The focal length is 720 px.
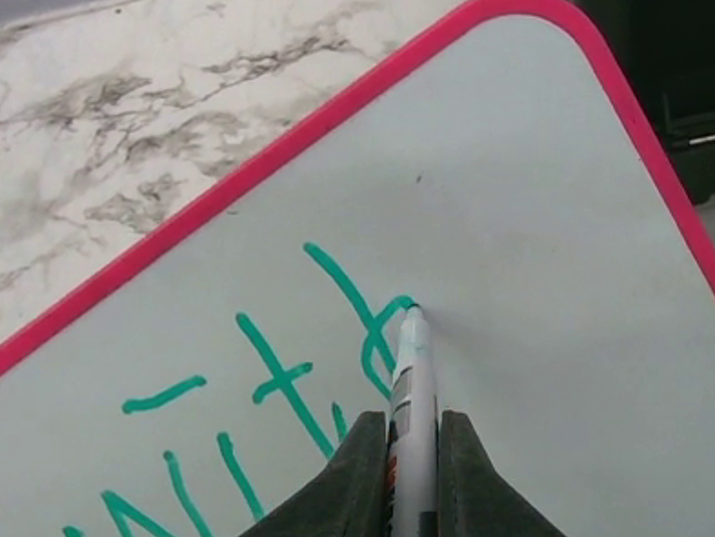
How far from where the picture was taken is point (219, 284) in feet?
0.610

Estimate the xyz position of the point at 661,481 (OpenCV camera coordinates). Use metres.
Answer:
(0.089, 0.062, 0.196)

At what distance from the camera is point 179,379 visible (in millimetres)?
191

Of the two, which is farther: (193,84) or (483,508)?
(193,84)

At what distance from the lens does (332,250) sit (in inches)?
7.25

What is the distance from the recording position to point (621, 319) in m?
0.188

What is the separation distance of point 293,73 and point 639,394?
0.342 metres

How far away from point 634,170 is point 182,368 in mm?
127

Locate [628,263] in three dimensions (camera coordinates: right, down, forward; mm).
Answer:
(72, -2, 185)

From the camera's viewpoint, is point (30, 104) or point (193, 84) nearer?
point (193, 84)

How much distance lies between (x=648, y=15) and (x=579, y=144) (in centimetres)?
7.0

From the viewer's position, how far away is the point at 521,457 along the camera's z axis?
0.194 metres

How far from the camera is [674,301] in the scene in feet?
0.613

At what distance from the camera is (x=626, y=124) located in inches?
6.98

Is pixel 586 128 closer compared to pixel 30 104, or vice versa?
pixel 586 128

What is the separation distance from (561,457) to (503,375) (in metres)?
0.031

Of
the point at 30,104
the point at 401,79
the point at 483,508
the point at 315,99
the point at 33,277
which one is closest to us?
the point at 483,508

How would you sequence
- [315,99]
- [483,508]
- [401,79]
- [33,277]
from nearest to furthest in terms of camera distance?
[483,508] < [401,79] < [315,99] < [33,277]

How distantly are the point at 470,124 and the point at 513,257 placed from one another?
3.5 centimetres

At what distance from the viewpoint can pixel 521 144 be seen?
0.179 meters

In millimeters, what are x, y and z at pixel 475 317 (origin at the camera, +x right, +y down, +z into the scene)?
(31, 13, 187)

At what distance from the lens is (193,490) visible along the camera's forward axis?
196 millimetres

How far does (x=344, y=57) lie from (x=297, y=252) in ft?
0.999
